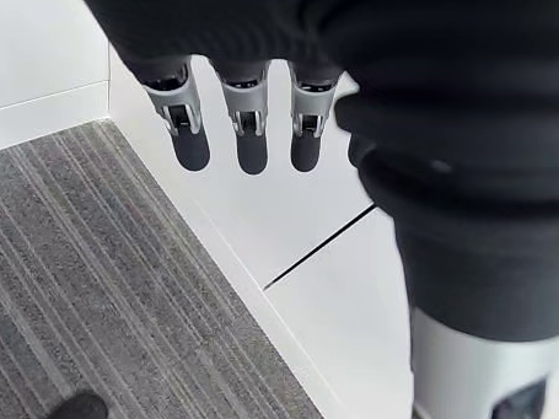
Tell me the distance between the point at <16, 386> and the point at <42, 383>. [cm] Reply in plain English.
roughly 3.0 cm
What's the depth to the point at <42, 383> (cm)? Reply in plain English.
It's roughly 56.0 cm from the lens.
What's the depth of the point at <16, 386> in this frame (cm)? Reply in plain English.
The depth is 55.1 cm.
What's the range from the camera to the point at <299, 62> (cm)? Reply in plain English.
I'd estimate 8.6 cm.
